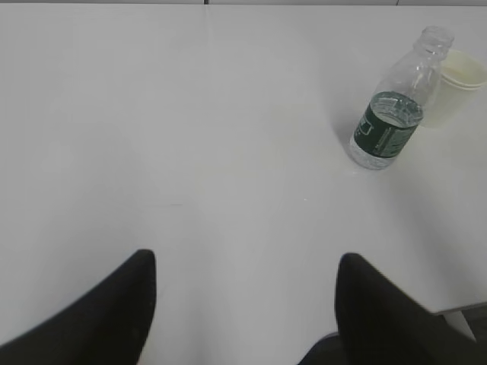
Looking down the gripper's axis, the fingertips are behind the bottle at (389, 122) by 27.7 centimetres.
To reach the bottle at (389, 122), the hand has to go right.
